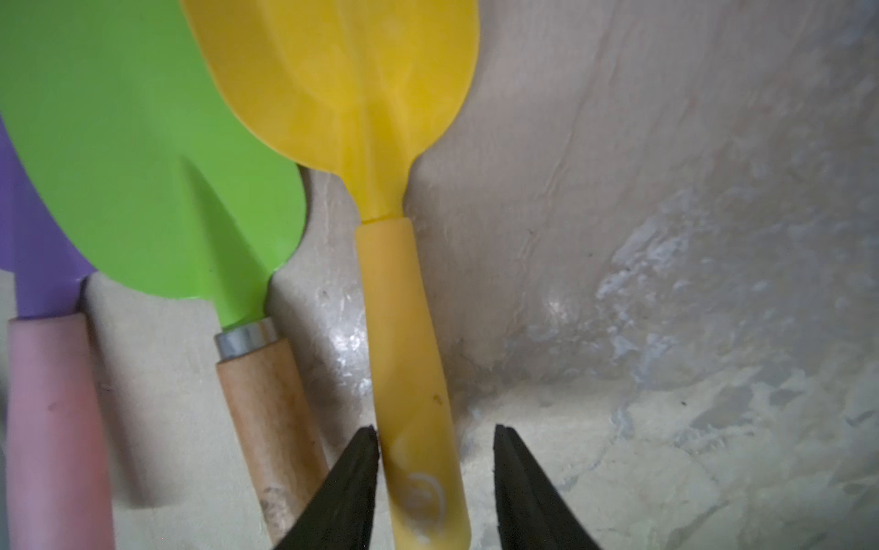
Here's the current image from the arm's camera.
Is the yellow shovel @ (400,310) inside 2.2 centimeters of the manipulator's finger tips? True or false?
False.
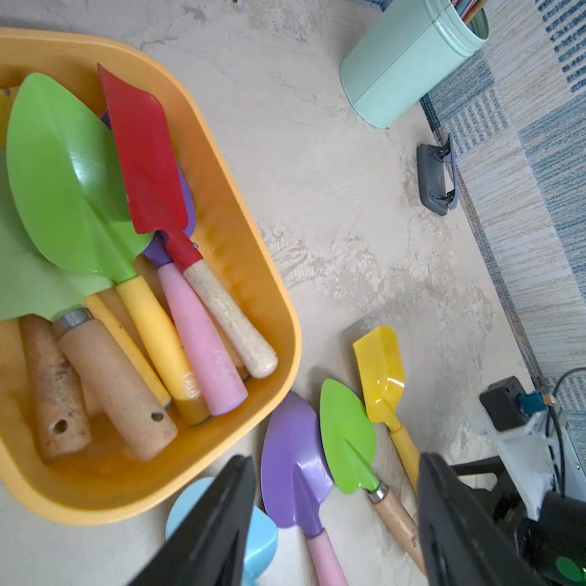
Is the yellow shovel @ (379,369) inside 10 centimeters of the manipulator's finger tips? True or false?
False.
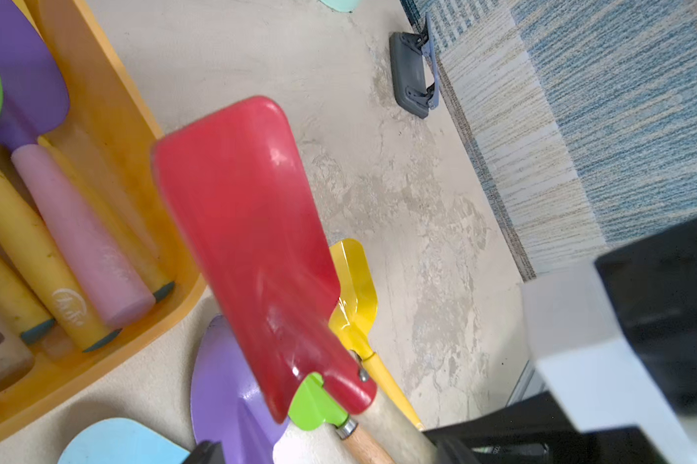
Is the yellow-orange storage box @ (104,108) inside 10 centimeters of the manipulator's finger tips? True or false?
False.
